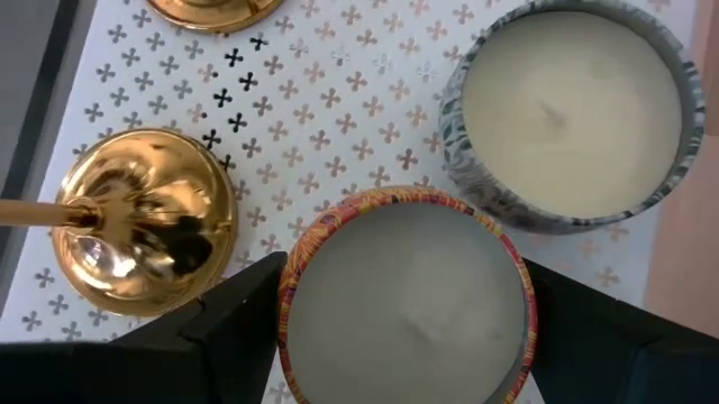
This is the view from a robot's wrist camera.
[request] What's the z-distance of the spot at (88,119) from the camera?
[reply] I'd estimate 14.8 centimetres.
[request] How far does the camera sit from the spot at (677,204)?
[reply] Somewhere near 25.8 centimetres.
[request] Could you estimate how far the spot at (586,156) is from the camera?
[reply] 10.7 centimetres, roughly.
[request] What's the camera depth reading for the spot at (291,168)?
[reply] That's 15.1 centimetres.
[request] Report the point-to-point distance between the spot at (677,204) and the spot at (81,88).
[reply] That's roughly 36.3 centimetres.
